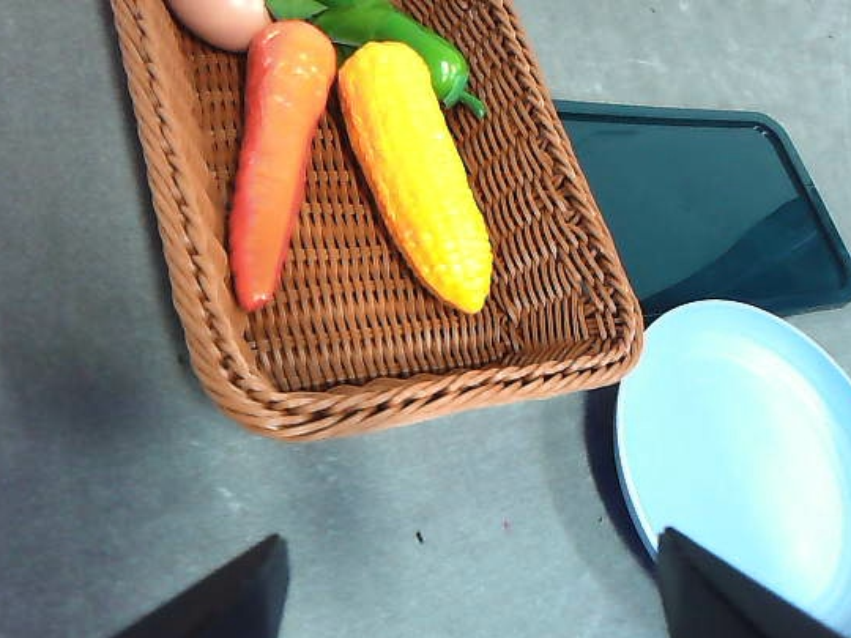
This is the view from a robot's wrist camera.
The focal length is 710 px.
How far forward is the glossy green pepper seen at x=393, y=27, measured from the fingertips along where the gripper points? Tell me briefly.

Looks like 30.2 cm.

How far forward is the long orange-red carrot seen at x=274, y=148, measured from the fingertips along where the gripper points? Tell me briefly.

Looks like 21.9 cm.

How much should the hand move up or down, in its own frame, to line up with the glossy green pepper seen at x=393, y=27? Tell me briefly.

I'd say 11.1 cm up.

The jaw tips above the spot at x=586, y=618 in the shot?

Yes.

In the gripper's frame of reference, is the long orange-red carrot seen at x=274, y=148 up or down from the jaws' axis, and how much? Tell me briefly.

Shift 5.6 cm up.

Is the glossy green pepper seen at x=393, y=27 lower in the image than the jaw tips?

No.

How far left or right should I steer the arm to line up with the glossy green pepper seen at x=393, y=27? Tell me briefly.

Just about 4.3 cm to the left.

